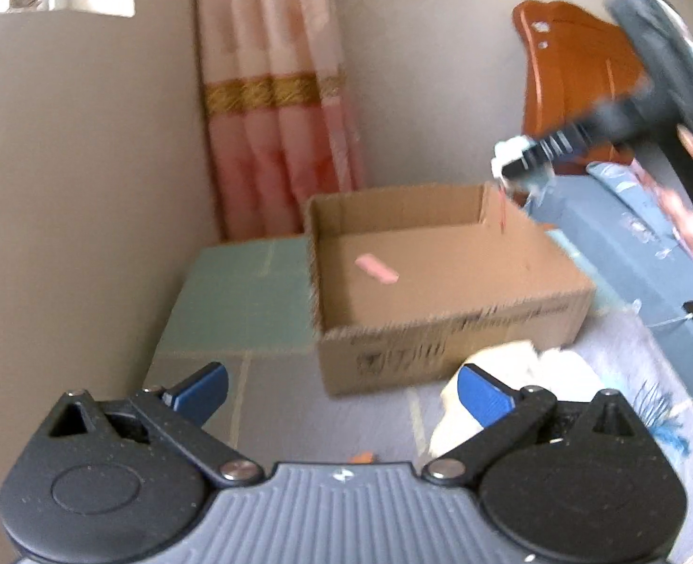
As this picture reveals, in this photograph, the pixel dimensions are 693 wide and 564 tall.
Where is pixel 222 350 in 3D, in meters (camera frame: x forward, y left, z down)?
(0.335, 0.125, 0.069)

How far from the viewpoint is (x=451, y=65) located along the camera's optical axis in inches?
37.45

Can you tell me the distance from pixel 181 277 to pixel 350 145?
1.776 ft

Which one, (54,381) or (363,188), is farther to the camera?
(363,188)

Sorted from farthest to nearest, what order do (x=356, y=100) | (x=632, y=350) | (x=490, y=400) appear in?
(x=356, y=100) → (x=632, y=350) → (x=490, y=400)

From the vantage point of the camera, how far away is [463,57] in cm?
93.3

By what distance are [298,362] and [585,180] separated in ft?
3.802

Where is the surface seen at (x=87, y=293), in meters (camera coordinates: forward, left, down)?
(0.253, 0.231, 0.010)

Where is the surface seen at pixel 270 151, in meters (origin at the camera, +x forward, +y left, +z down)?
(0.672, 0.154, -0.264)

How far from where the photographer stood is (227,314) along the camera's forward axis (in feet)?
1.241

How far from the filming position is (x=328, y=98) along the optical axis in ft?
2.170

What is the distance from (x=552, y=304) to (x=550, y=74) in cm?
100.4

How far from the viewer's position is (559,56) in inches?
32.01

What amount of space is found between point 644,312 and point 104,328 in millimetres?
948

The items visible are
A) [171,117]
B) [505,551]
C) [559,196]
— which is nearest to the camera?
[505,551]

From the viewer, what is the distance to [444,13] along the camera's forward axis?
0.842m

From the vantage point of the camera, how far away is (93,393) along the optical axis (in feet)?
0.777

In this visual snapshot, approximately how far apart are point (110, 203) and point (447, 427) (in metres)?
0.373

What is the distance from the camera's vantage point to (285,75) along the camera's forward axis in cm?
59.4

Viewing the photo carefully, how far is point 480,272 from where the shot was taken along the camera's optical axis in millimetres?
390

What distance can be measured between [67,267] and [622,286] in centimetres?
98.8

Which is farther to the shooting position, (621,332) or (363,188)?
(363,188)

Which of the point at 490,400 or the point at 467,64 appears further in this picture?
the point at 467,64
